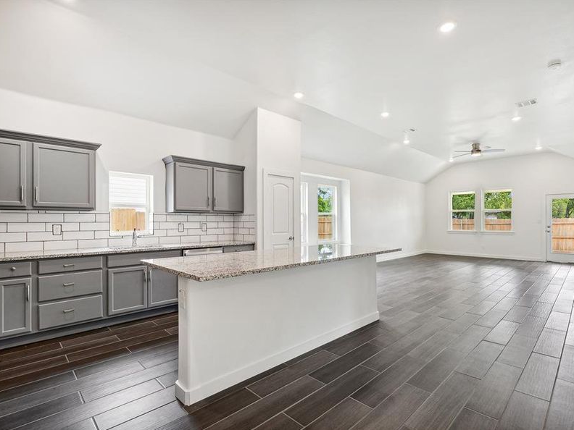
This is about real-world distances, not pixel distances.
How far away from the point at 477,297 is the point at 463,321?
141 cm

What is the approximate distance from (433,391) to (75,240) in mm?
4178

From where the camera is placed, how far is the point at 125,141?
4297 millimetres

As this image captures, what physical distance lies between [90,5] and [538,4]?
154 inches

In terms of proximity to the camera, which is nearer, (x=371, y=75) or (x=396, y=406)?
(x=396, y=406)

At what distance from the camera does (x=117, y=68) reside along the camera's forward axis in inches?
144

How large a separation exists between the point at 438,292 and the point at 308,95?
12.5 feet

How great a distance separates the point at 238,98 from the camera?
4.57 meters

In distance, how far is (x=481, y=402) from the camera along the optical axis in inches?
80.4

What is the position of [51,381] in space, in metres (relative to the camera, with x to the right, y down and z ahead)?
(-1.84, 1.30, 2.45)

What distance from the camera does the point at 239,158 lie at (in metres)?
5.25

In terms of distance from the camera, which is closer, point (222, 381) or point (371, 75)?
point (222, 381)

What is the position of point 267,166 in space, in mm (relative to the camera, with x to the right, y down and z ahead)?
(-305, -784, 4986)

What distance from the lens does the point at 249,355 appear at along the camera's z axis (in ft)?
8.03

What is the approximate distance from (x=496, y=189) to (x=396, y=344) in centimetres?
859

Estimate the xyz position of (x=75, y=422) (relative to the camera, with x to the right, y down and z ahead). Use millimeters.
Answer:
(-1306, 1286, 1930)

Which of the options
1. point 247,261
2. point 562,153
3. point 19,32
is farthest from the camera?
point 562,153

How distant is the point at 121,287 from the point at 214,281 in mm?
2094

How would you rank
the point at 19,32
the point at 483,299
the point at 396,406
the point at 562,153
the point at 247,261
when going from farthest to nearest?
the point at 562,153 > the point at 483,299 > the point at 19,32 > the point at 247,261 > the point at 396,406

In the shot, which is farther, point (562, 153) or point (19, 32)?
point (562, 153)

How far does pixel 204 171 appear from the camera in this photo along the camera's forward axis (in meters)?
4.76

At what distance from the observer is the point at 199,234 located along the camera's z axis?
508 centimetres

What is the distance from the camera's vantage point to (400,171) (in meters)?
9.12
